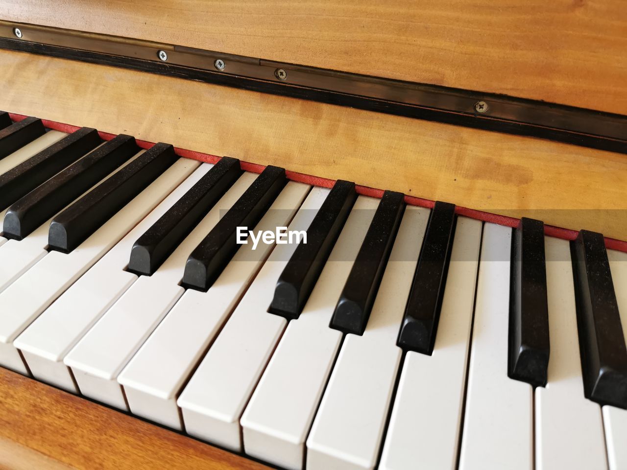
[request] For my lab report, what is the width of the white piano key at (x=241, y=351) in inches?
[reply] 0.9 inches
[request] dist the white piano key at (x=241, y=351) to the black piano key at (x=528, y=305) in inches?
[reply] 5.2 inches
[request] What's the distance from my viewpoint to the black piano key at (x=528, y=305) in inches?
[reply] 12.2 inches
